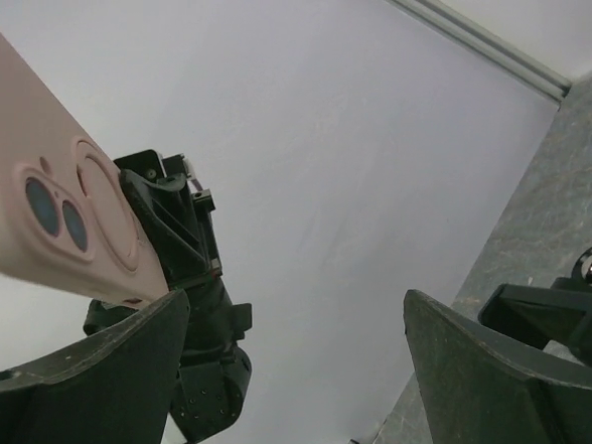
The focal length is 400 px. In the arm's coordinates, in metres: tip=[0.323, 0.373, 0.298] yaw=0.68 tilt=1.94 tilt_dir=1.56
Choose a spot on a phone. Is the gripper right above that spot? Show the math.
Phone: pixel (60, 229)
Spot straight below the gripper: (297, 297)
Offset right in the image ~ -0.008 m
Offset up in the image ~ -0.041 m, after correcting for the viewing angle (in raw pixels, the point is above the landing spot)
Image right, in the arm's axes = (cos(yaw), sin(yaw)) = (cos(0.68), sin(0.68)) = (0.778, 0.629)
Image up, in the arm's axes = (-sin(yaw), cos(yaw)) = (-0.629, 0.778)
Move = offset right * image right + offset up * image up = -0.008 * (0.778, 0.629) + (-0.041) * (-0.629, 0.778) = (0.020, -0.037) m
Target = tip + move = (0.323, 0.373) + (0.020, -0.037) = (0.343, 0.336) m
Distance to move = sqrt(0.020**2 + (-0.037)**2) = 0.042 m
Lined up (within 0.02 m)? 0.042 >= 0.02, so no
